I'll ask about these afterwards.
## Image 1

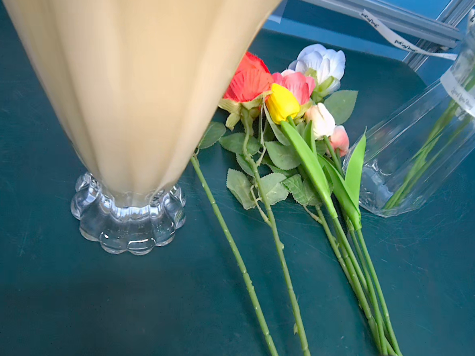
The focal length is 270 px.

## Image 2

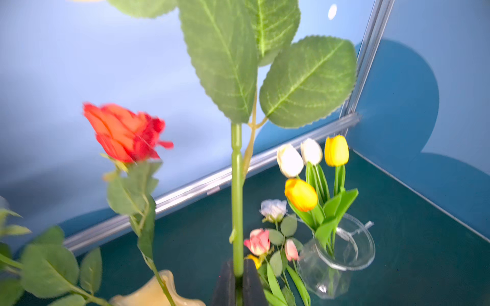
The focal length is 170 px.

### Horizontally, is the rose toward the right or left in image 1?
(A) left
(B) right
(B) right

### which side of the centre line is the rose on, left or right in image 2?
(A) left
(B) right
(A) left

